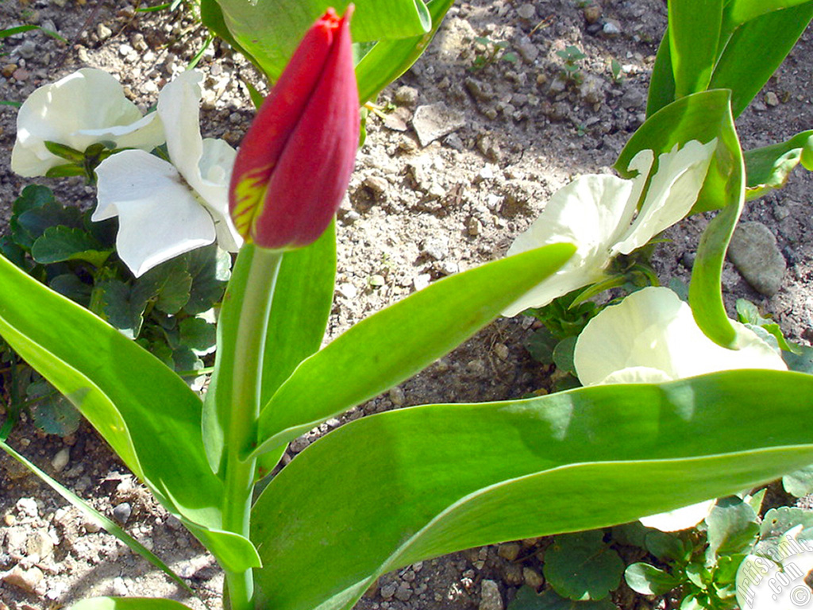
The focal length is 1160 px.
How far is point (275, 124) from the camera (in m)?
0.216
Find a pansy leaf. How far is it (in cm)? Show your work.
Position in the image: (68, 246)
Opposite edges: (33, 243), (112, 250)
Size in the image = √((112 - 33)² + (250 - 243)²) = 79 px
Actual size ≈ 2.6 cm
Distance = focal length × actual size / size in the image = 1160 × 2.6 / 79 = 38.2 cm
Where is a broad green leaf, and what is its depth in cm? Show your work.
Position in the image: (400, 341)
Opposite edges: (259, 437), (568, 244)
Size in the image = √((568 - 259)² + (437 - 244)²) = 364 px
Actual size ≈ 8.2 cm
Distance = focal length × actual size / size in the image = 1160 × 8.2 / 364 = 26.1 cm
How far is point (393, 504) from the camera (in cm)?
31.0
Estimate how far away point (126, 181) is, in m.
0.324
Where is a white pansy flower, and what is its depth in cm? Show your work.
Position in the image: (661, 359)
Opposite edges: (632, 295), (712, 503)
Size in the image = √((712 - 632)² + (503 - 295)²) = 223 px
Actual size ≈ 6.4 cm
Distance = focal length × actual size / size in the image = 1160 × 6.4 / 223 = 33.3 cm
